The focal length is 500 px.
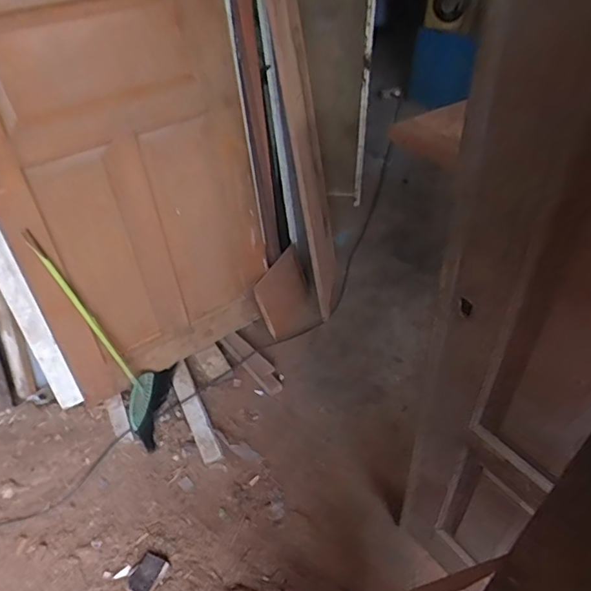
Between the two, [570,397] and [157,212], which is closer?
[570,397]

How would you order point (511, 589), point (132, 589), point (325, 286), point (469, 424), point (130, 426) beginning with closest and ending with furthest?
point (511, 589), point (469, 424), point (132, 589), point (130, 426), point (325, 286)

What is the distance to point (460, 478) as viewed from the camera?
40.00 inches

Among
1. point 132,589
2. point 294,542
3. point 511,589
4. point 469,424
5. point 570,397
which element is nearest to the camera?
point 511,589

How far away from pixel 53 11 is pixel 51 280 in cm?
72.8

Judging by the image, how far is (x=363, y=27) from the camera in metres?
2.207

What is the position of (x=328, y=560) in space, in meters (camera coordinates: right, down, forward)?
(0.093, 0.759, 1.378)

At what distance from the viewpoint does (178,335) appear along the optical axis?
1.881 meters

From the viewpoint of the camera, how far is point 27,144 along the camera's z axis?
4.479 ft

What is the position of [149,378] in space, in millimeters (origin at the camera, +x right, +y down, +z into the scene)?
(-544, 308, 1797)

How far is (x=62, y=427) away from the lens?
1.678 metres

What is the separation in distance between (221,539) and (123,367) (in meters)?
0.668

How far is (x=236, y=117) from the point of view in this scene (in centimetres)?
172.2

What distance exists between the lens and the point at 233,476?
5.088ft

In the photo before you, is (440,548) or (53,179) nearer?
(440,548)

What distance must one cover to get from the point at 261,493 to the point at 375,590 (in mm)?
421

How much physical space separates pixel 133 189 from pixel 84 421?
82.4 centimetres

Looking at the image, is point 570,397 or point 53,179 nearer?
point 570,397

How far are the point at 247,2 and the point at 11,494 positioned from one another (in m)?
1.800

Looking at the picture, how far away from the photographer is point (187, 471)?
5.122ft

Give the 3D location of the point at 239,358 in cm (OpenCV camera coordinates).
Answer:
(-22.7, 25.2, 196.3)

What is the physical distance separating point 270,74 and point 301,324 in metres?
0.995

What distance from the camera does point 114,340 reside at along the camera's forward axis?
168.3cm
